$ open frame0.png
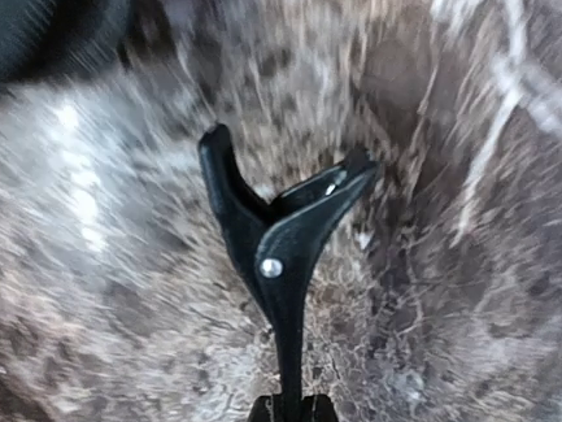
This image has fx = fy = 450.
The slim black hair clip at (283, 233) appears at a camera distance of 6.4 centimetres.
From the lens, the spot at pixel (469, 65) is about 10.5 centimetres away.
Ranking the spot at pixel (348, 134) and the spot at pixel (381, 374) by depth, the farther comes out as the spot at pixel (381, 374).
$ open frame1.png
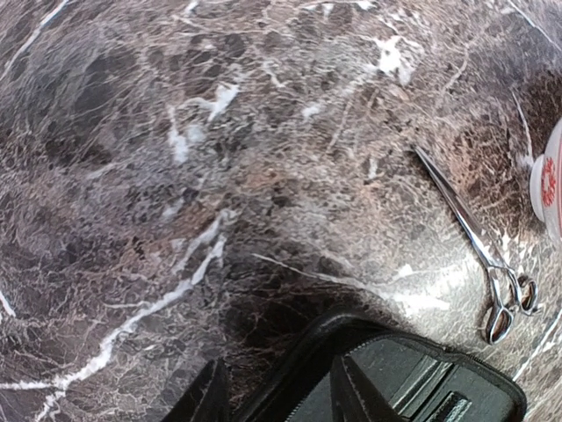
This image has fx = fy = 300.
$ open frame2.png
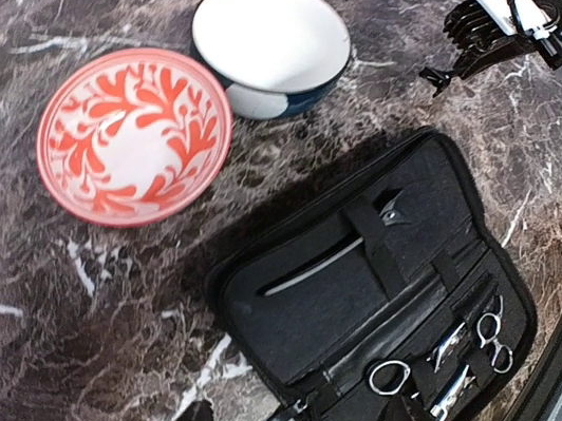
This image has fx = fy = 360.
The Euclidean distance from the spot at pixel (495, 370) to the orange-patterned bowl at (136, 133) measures 32.3 centimetres.
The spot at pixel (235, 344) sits 21.8 centimetres from the camera.
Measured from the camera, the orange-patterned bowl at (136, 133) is 23.0 centimetres away.
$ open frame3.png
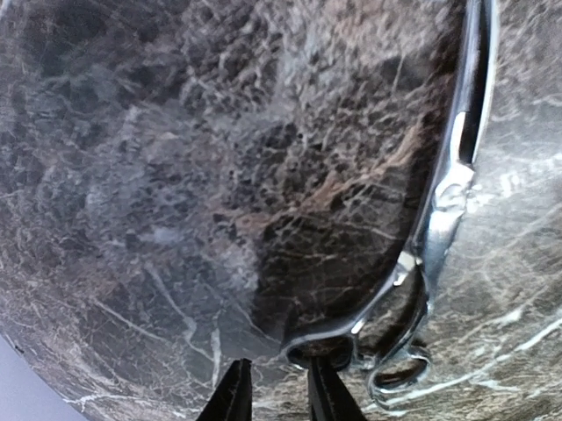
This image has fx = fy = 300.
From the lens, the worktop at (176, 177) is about 7.8 centimetres away.
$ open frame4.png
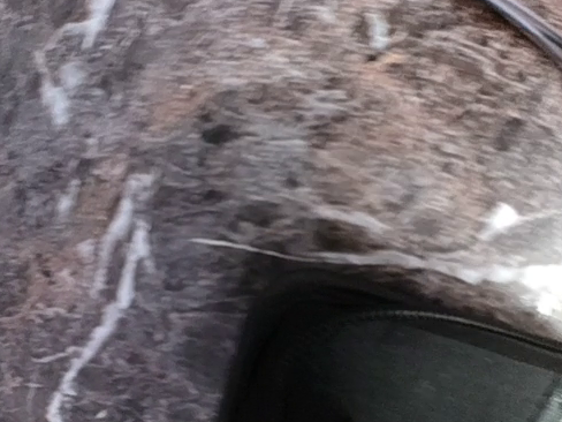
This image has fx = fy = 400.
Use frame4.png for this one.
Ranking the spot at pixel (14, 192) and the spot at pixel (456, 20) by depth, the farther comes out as the spot at pixel (14, 192).
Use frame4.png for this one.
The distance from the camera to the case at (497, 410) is 9.1 centimetres.
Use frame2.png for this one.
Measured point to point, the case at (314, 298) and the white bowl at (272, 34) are 19.4 centimetres apart.
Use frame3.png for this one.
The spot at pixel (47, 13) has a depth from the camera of 6.2 centimetres.
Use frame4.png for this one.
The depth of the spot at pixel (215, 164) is 9.7 centimetres.
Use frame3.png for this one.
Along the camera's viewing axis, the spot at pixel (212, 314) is 9.9 centimetres out.
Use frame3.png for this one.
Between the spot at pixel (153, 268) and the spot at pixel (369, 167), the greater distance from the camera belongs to the spot at pixel (153, 268).
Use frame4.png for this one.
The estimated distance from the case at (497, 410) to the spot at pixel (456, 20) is 10.6 centimetres.
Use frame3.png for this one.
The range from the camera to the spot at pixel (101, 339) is 12.7 centimetres.
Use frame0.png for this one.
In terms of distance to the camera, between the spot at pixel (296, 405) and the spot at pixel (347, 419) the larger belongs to the spot at pixel (347, 419).
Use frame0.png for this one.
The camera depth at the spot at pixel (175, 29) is 10.3 centimetres.
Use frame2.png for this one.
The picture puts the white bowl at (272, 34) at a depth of 25.4 centimetres.
